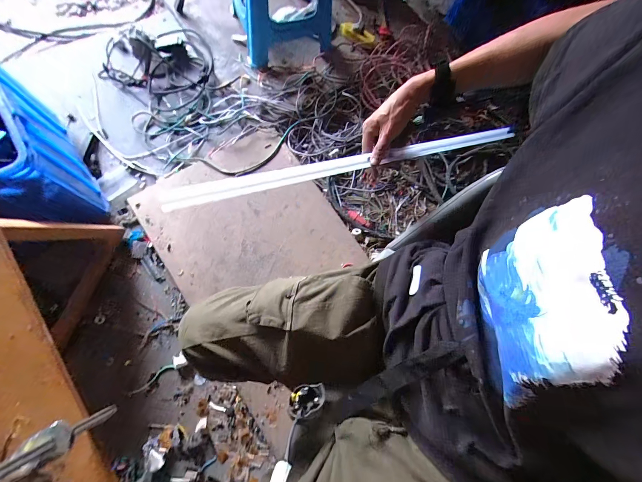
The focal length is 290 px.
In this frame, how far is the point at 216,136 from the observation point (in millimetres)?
1186

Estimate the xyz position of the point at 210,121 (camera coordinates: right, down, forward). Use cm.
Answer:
(-44.4, -48.1, 117.2)

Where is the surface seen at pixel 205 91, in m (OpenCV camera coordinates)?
(-0.490, -0.637, 1.237)

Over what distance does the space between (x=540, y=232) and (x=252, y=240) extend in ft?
2.937

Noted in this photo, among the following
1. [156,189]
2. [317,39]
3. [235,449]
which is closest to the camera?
[235,449]

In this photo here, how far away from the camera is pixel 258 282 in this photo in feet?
3.282

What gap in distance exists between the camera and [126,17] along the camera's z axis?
1.423 m

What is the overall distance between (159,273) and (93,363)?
1.043ft

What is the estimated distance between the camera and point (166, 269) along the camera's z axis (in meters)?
1.004

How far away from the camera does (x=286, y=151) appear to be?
1140mm

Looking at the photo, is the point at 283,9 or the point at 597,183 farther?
the point at 283,9

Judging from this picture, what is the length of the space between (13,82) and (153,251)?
25.66 inches

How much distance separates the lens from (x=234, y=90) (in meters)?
1.223

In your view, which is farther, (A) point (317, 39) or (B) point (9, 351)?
(A) point (317, 39)

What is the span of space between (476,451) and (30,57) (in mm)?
2076

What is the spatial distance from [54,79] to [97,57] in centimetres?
21.9

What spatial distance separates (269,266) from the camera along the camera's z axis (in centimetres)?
101.7

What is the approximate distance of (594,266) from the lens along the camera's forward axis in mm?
211

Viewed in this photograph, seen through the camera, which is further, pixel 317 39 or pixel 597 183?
pixel 317 39

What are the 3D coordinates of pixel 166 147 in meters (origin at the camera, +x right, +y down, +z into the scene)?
(-0.614, -0.373, 1.153)

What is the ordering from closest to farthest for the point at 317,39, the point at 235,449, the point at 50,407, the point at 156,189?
the point at 50,407, the point at 235,449, the point at 156,189, the point at 317,39

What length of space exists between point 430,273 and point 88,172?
121.3 cm

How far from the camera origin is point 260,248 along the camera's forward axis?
104.0 centimetres
